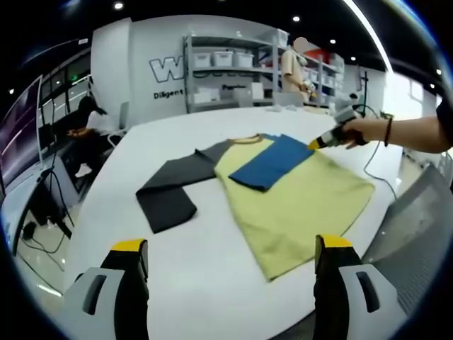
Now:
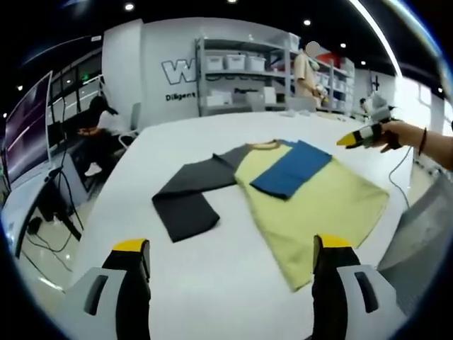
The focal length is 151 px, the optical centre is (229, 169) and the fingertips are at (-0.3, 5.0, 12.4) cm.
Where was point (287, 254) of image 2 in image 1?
[262, 244]
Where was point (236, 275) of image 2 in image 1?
[212, 264]
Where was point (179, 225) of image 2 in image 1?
[160, 218]
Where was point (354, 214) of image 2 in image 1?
[336, 206]
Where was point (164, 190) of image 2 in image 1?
[147, 185]
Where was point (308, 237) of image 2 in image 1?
[284, 228]
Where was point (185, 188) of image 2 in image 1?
[167, 182]
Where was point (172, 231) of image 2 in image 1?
[153, 223]
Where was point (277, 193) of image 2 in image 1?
[255, 185]
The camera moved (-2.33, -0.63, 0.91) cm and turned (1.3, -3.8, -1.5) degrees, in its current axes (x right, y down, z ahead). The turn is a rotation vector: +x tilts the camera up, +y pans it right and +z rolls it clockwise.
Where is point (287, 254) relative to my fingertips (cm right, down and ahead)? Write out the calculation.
Match in image 1: (262, 244)
Lens distortion: too large to triangulate
Depth by eye ≈ 16.9 cm
Right of the camera ≈ 7.8 cm
Down from the camera ≈ 11.4 cm
From the fingertips = (right, down, depth) − fingertips = (7.8, 11.4, 16.9) − (-0.3, 5.0, 12.4) = (8.1, 6.4, 4.5) cm
Is that point where the fingertips would close? no
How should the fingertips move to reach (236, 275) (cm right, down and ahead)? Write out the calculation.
Match in image 1: (212, 264)
Lens distortion: too large to triangulate
Depth by eye ≈ 15.2 cm
Right of the camera ≈ 0.9 cm
Down from the camera ≈ 12.9 cm
From the fingertips = (right, down, depth) − fingertips = (0.9, 12.9, 15.2) − (-0.3, 5.0, 12.4) = (1.2, 7.9, 2.8) cm
Is that point where the fingertips would close? no
